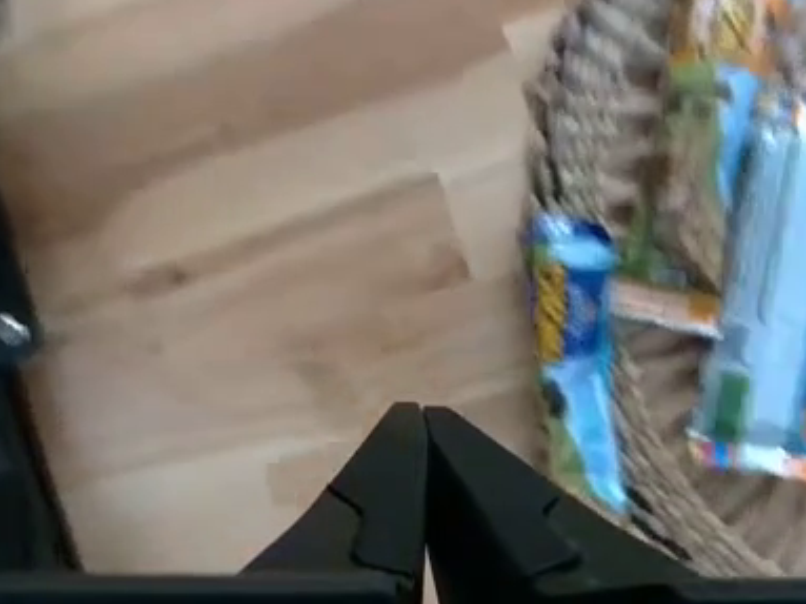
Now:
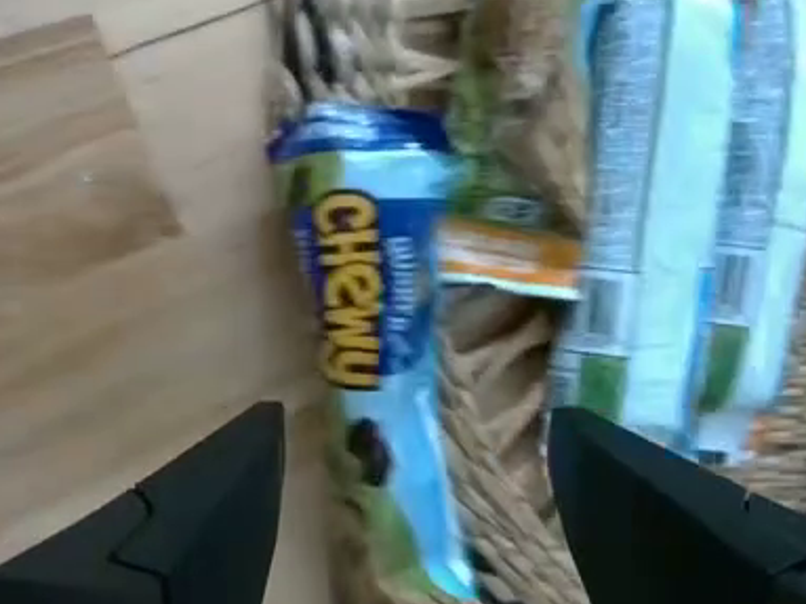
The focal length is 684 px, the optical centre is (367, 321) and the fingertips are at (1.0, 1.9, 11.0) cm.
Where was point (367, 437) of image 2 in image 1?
[552, 391]
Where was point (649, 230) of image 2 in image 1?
[775, 294]
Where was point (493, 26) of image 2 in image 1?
[655, 168]
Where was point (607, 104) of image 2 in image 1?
[743, 211]
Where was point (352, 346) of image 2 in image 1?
[551, 342]
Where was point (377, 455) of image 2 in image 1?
[557, 402]
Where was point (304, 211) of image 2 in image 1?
[533, 273]
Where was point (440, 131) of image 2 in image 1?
[605, 233]
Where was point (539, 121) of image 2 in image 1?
[682, 223]
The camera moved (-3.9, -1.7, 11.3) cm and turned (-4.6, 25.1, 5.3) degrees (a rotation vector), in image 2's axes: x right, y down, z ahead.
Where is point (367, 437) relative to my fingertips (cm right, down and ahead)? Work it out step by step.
Same point in image 1: (552, 391)
Lens distortion: small
Corrected for the turn = (552, 391) rotated by (4.6, -25.1, -5.3) degrees = (250, 331)
Disparity in x = 250 − 367 = -117 px
Pixels from centre = 250 − 367 = -117 px
Depth = (focal length × move right − pixels from centre × move ahead) ÷ disparity = (684 × (-3.9) − (-117) × 11.3) ÷ (-117) = (-2667.6 − (-1322.1)) ÷ (-117) = -1345.5 ÷ (-117) = 11.5 cm
Right of the camera = (x − centre x) × depth ÷ focal length = (367 − 367) × 11.5 ÷ 684 = 0.0 cm
Down from the camera = (y − centre y) × depth ÷ focal length = (437 − 321) × 11.5 ÷ 684 = 2.0 cm
From the fingertips = (right, down, depth) − fingertips = (0.0, 2.0, 11.5) − (1.0, 1.9, 11.0) = (-1.0, 0.1, 0.5) cm
If I closed now, would that point be between the fingertips? yes
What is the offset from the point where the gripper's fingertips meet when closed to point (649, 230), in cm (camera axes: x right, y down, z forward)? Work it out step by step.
Same point in image 1: (775, 294)
Lens distortion: small
Corrected for the turn = (775, 294) rotated by (4.6, -25.1, -5.3) degrees = (431, 225)
Disparity in x = 431 − 649 = -218 px
Pixels from centre = 431 − 367 = 64 px
Depth = (focal length × move right − pixels from centre × move ahead) ÷ disparity = (684 × (-3.9) − 64 × 11.3) ÷ (-218) = (-2667.6 − 723.2) ÷ (-218) = -3390.8 ÷ (-218) = 15.6 cm
Right of the camera = (x − centre x) × depth ÷ focal length = (649 − 367) × 15.6 ÷ 684 = 6.4 cm
Down from the camera = (y − centre y) × depth ÷ focal length = (230 − 321) × 15.6 ÷ 684 = -2.1 cm
From the fingertips = (right, down, depth) − fingertips = (6.4, -2.1, 15.6) − (1.0, 1.9, 11.0) = (5.4, -4.0, 4.6) cm
If I closed now, would that point be between the fingertips? no
